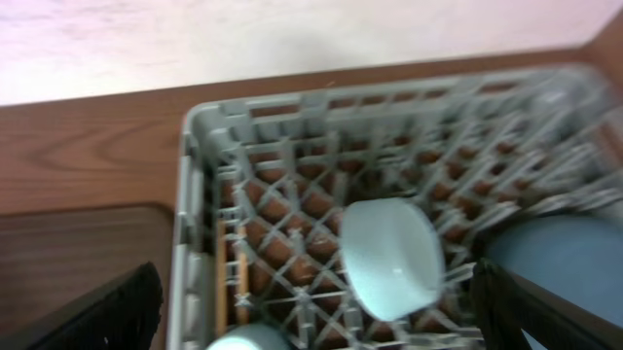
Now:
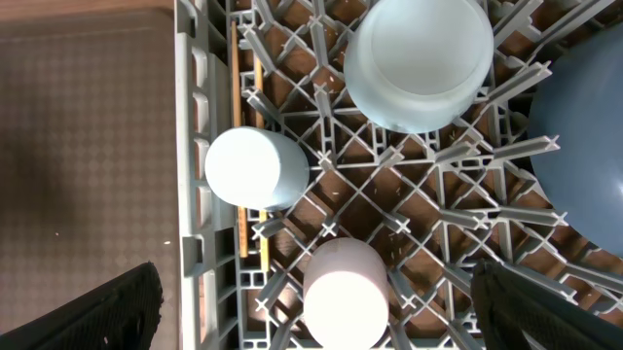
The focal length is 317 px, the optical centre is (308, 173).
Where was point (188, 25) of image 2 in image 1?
[186, 235]
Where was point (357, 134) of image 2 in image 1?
[335, 319]
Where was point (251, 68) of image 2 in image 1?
[234, 258]
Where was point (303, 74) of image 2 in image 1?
[280, 262]
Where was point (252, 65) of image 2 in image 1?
[235, 255]
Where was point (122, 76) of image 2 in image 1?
[110, 265]
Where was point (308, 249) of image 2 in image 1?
out of view
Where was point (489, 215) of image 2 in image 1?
out of view
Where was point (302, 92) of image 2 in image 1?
[281, 280]
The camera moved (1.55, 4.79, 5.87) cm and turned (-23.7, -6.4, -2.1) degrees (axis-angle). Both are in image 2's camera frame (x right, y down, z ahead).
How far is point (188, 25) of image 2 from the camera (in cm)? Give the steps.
Same point in image 1: (186, 235)
Lens distortion: small
With the camera's turn undone = (186, 235) rotated by (23.7, 6.4, 2.1) degrees = (225, 98)
Parallax in y = 98 - 25 = 73 px
Pixels from centre = 98 - 173 = -75 px
Depth = (focal length * move down - pixels from centre * move ahead) / parallax = (317 * 4.79 - (-75) * 5.87) / 73 = (1518.43 - (-440.25)) / 73 = 1958.68 / 73 = 26.8 cm
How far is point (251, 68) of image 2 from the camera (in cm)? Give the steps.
Same point in image 1: (234, 258)
Lens distortion: small
With the camera's turn undone = (234, 258) rotated by (23.7, 6.4, 2.1) degrees = (272, 122)
Parallax in y = 122 - 68 = 54 px
Pixels from centre = 122 - 173 = -51 px
Depth = (focal length * move down - pixels from centre * move ahead) / parallax = (317 * 4.79 - (-51) * 5.87) / 54 = (1518.43 - (-299.37)) / 54 = 1817.8 / 54 = 33.7 cm
